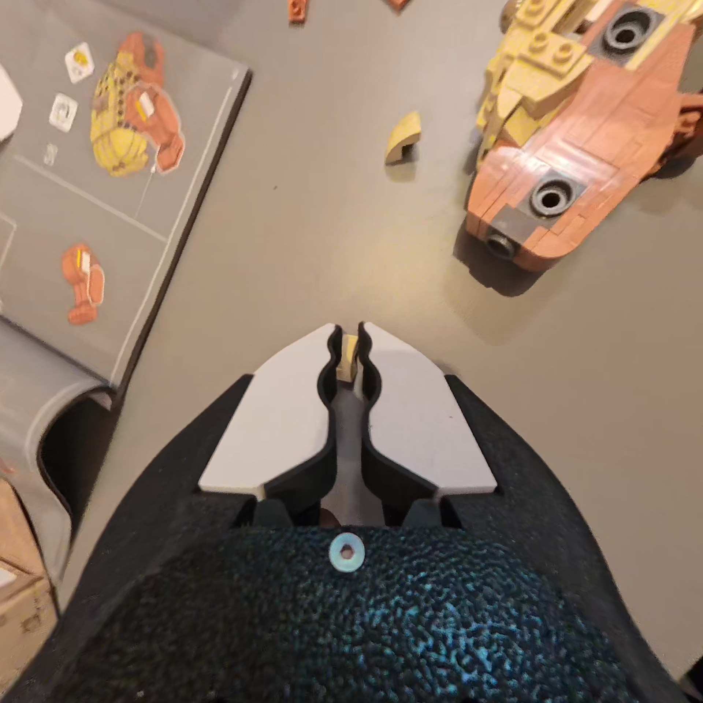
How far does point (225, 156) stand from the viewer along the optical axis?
0.154 m

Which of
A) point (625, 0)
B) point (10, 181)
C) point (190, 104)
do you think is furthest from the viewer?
point (10, 181)

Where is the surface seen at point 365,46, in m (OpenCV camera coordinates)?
(0.007, -0.142, 0.137)

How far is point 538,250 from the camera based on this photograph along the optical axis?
0.095 metres

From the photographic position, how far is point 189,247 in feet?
0.531

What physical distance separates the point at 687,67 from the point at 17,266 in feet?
1.133

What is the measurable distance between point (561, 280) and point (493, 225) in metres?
0.054

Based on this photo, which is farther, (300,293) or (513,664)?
(300,293)

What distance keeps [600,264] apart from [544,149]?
0.198ft

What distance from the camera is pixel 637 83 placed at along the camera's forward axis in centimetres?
8.8

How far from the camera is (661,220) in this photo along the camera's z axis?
0.394 ft

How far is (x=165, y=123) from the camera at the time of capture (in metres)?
0.155

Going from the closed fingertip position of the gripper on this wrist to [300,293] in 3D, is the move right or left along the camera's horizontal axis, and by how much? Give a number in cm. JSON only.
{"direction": "left", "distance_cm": 2.5}

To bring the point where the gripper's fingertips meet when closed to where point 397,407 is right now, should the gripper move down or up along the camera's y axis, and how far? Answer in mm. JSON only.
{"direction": "down", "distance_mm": 27}

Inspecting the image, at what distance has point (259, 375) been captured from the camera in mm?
94

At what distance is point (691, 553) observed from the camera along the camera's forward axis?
125 millimetres

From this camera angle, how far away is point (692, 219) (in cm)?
11.8

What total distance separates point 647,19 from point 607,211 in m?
0.056

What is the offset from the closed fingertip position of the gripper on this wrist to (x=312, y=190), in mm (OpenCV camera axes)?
(-18, -69, 4)

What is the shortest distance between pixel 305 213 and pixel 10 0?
0.724 feet

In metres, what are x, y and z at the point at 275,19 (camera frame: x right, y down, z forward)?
(-0.037, -0.162, 0.144)

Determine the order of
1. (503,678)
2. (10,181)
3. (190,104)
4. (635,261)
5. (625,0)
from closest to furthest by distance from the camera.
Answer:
(503,678)
(625,0)
(635,261)
(190,104)
(10,181)

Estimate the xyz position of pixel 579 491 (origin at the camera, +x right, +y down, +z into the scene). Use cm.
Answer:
(10.2, 6.3, 13.3)

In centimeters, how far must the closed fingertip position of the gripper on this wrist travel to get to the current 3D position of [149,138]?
14.9

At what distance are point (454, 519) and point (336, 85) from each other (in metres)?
0.182

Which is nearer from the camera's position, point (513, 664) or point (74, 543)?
point (513, 664)
